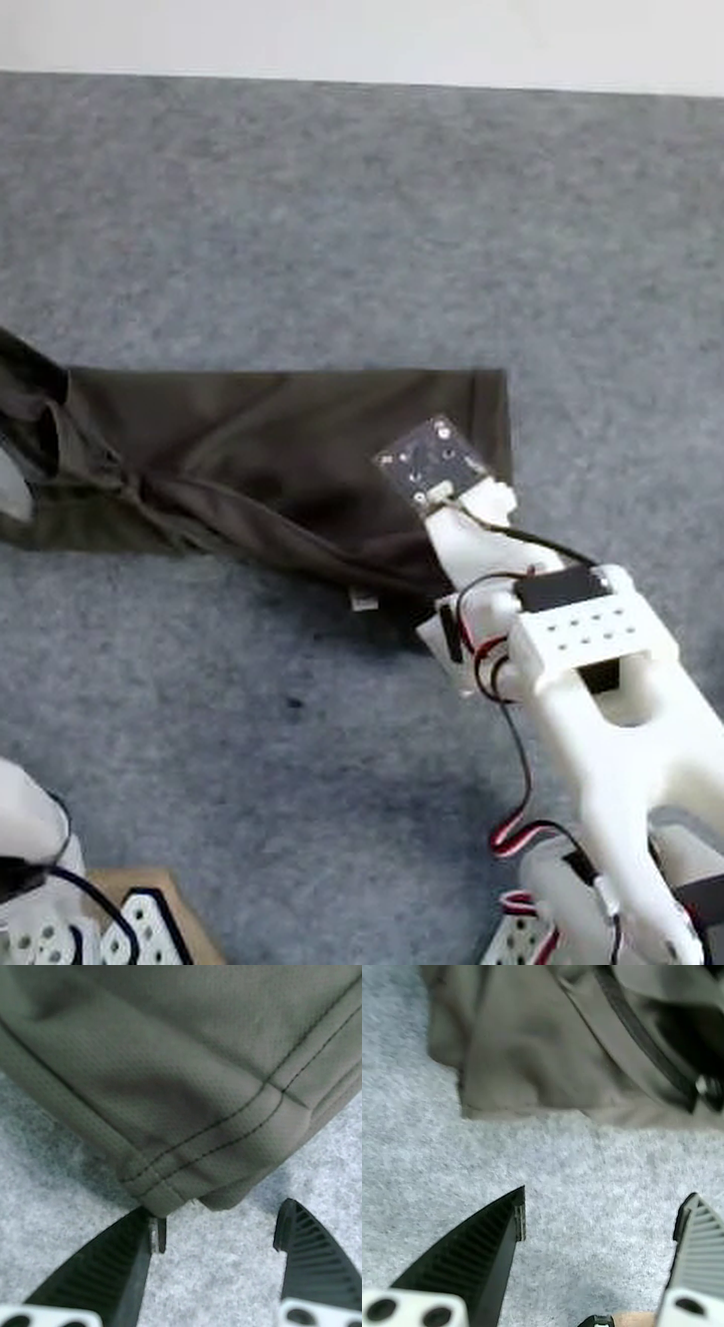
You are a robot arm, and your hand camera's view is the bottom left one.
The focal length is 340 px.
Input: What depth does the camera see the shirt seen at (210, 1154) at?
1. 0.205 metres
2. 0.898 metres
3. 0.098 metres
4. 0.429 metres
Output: 3
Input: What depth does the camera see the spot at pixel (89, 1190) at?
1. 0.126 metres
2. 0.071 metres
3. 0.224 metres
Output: 1
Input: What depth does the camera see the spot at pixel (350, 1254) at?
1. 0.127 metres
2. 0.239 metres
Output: 1
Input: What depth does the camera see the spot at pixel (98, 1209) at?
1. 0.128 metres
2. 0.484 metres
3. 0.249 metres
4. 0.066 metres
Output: 1
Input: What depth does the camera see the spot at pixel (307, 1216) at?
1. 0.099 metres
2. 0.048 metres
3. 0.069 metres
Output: 1
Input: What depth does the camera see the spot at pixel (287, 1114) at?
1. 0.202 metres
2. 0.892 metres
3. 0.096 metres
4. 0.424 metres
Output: 3
